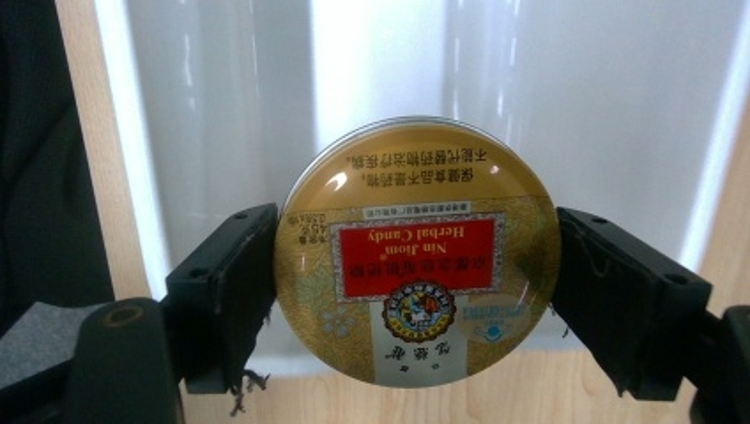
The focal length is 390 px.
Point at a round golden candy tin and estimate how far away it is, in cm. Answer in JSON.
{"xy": [418, 237], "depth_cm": 8.3}
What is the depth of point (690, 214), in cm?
27.8
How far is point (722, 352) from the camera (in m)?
0.06
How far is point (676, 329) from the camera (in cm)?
6.8
